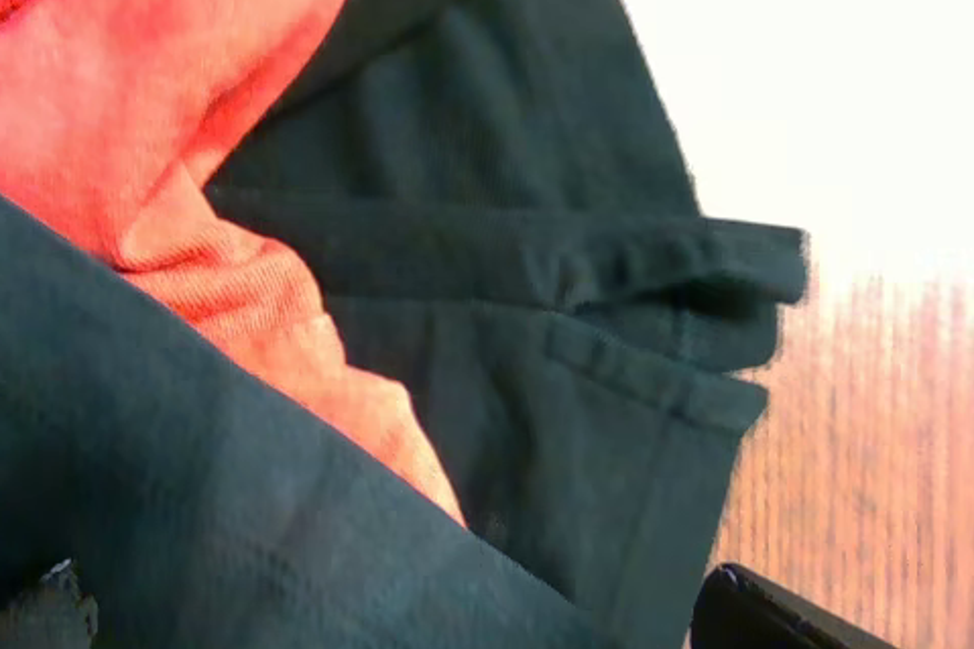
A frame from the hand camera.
What's the remaining forward stroke to the orange-red cloth at (155,112)?
A) 30 mm
B) 16 mm
A

Looking at the image, does the orange-red cloth at (155,112) sit to the right of the end effector?
A) Yes
B) No
B

In the gripper frame, how far must I translate up or down so I'm aligned with the orange-red cloth at (155,112)?
A) down 63 mm
B) up 63 mm
B

